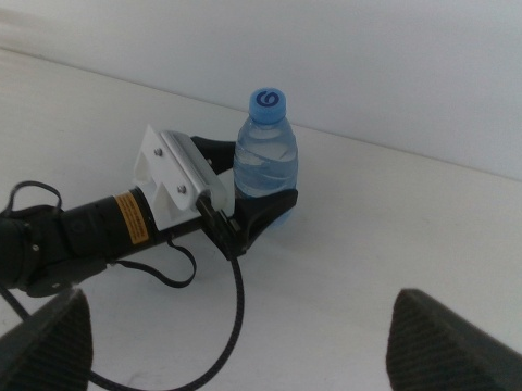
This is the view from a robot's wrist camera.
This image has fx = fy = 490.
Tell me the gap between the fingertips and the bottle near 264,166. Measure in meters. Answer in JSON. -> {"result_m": 0.334}
